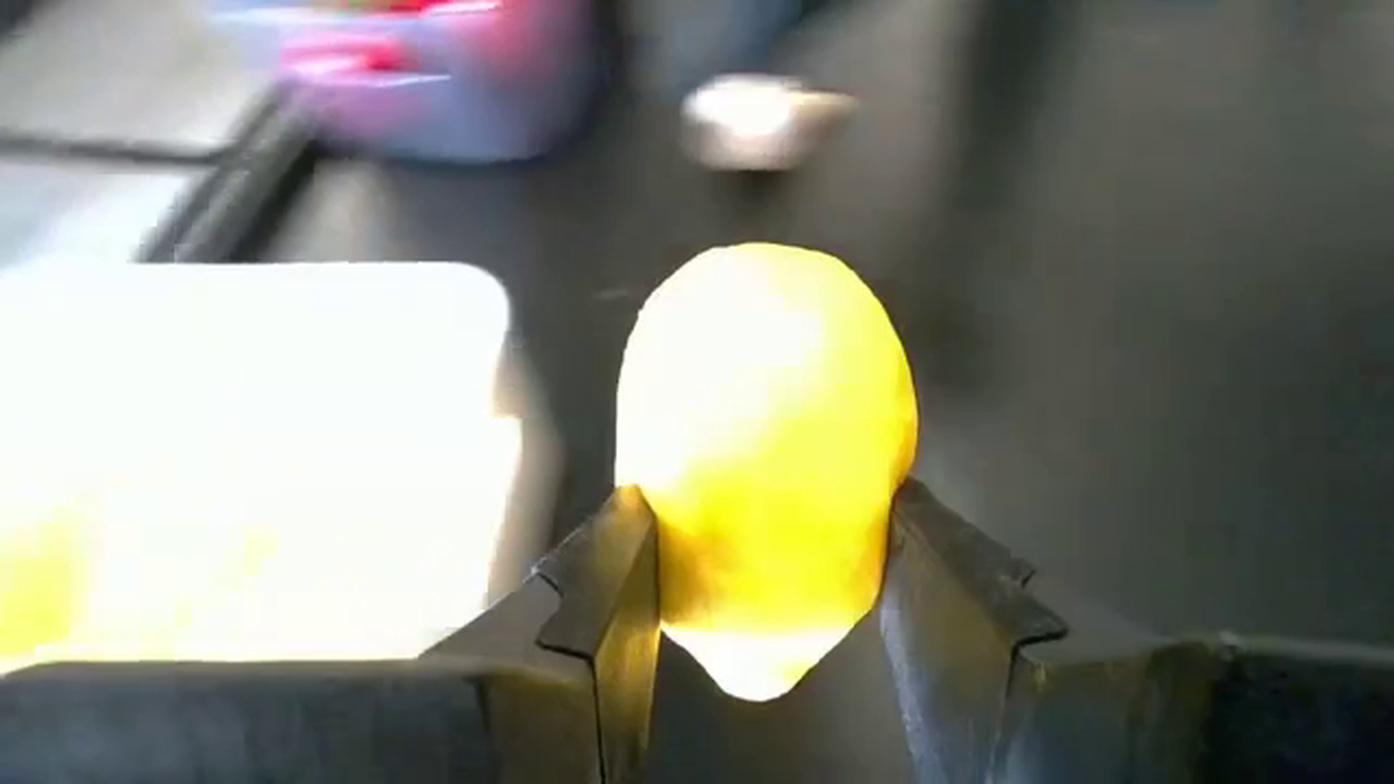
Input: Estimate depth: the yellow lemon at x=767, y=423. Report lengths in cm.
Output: 8.8 cm
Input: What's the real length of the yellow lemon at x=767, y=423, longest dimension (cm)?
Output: 6.8 cm
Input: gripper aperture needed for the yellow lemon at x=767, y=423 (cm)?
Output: 4.0 cm
